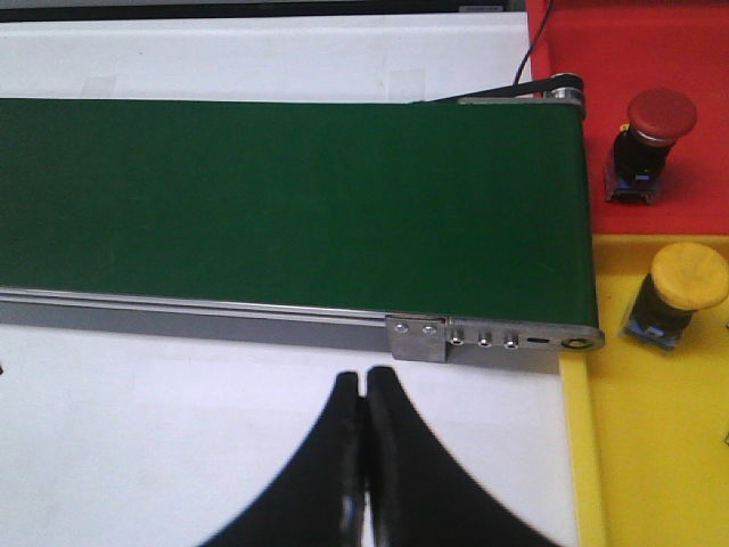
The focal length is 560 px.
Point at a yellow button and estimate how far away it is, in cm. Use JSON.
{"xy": [689, 272], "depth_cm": 29.1}
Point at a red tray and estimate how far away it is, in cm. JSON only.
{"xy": [629, 46], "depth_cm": 46.6}
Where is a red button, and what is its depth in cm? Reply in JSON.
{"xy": [662, 113], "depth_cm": 33.5}
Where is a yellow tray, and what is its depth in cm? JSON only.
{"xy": [646, 407], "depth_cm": 33.6}
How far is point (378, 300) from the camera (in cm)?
31.3
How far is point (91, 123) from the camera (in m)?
0.40
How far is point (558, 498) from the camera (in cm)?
32.1
